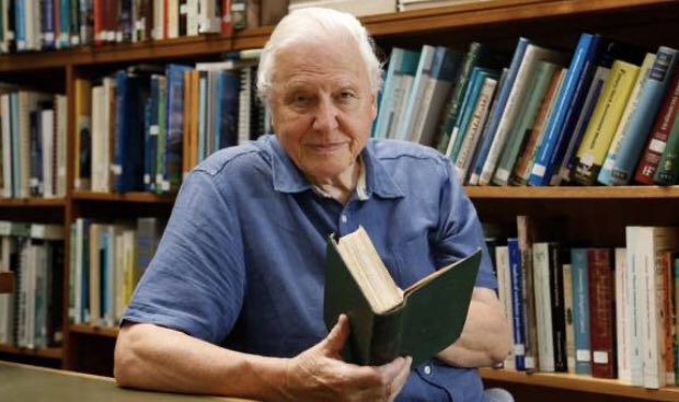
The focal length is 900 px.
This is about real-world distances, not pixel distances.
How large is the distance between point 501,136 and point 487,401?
2.06 ft

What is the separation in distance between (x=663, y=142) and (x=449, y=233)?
0.50 metres

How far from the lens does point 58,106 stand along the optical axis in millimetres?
2717

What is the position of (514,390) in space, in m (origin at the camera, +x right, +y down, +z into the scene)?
(0.44, 0.47, 2.25)

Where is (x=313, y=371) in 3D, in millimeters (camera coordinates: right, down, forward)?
(-33, 218, 1154)

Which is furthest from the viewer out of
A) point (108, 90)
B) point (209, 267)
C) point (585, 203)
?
point (108, 90)

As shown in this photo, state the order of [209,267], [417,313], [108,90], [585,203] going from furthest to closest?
[108,90] > [585,203] > [209,267] > [417,313]

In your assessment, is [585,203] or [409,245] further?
[585,203]

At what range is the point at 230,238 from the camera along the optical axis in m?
1.39

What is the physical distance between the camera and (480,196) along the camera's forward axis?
1.96 metres

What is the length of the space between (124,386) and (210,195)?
0.32 metres

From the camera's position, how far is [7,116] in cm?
280

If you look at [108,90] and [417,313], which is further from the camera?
[108,90]

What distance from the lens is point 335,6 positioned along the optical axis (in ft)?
6.94

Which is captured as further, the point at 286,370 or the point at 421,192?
the point at 421,192

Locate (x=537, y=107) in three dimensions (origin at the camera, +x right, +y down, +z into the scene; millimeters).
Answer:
(413, -194, 1885)

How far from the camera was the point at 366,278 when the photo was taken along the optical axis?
110 cm

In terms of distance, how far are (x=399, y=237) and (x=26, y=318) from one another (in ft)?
5.58

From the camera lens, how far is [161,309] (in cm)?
130

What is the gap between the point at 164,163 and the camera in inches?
93.7

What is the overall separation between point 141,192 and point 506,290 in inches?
42.4

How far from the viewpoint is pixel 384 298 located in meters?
1.08

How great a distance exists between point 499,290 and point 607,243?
0.34 m
